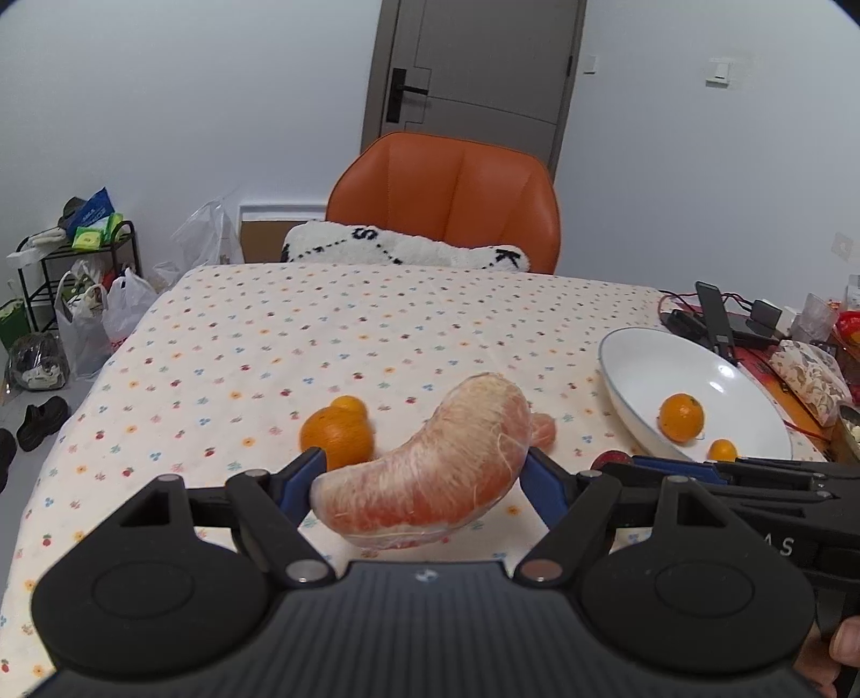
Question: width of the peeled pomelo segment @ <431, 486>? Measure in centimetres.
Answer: 3.5 centimetres

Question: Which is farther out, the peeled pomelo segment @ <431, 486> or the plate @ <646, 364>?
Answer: the plate

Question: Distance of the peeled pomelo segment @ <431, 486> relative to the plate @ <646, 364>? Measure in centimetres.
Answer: 30.7 centimetres

